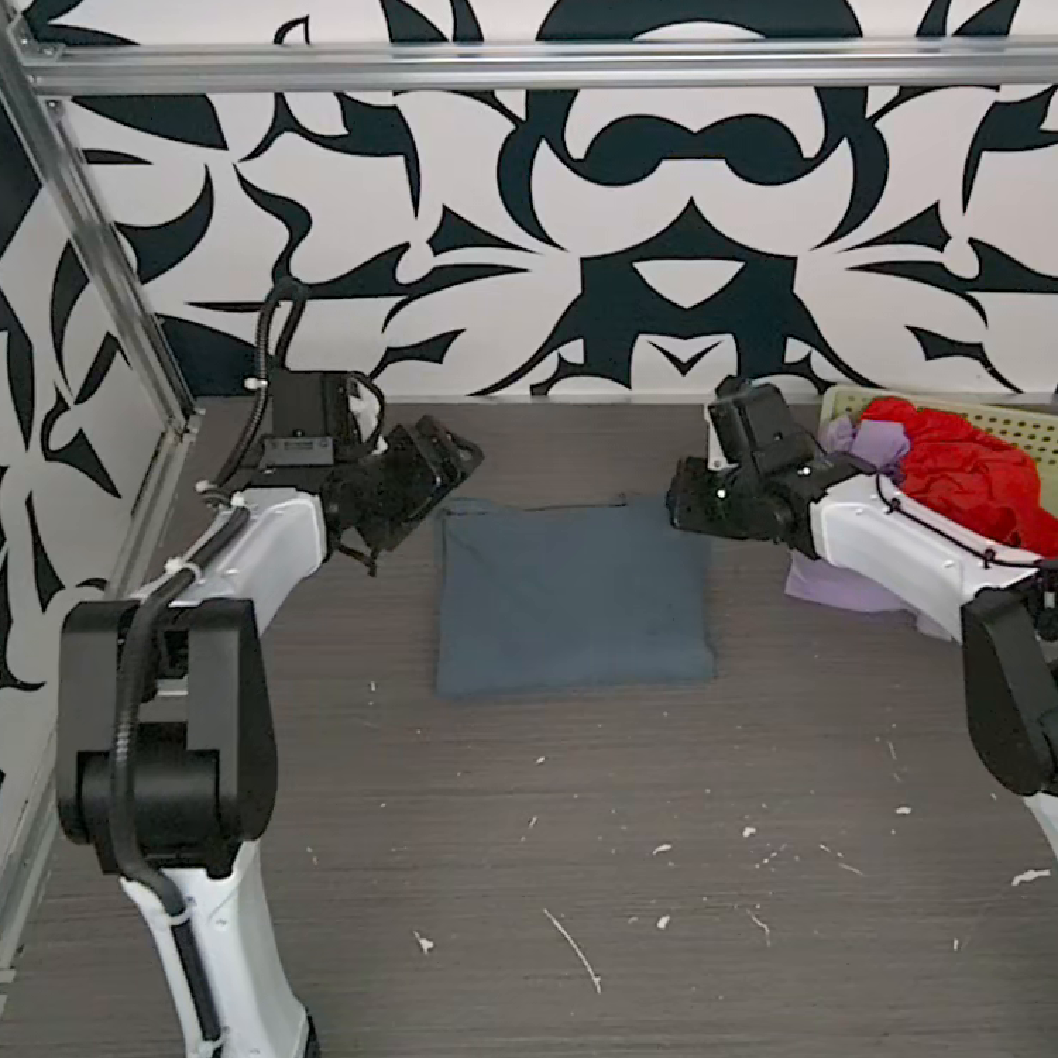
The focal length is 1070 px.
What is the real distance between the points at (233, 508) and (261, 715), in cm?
15.0
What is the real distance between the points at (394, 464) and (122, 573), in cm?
45.1
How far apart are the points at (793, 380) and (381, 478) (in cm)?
57.1
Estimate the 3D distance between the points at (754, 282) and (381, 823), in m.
0.67
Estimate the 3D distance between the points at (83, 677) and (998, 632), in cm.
49.3
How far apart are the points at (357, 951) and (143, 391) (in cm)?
69.6
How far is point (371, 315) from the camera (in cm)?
118.8
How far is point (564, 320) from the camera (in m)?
1.19
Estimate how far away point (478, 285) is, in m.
1.16
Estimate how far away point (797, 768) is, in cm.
95.8
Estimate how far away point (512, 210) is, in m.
1.10
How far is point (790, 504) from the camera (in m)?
0.80
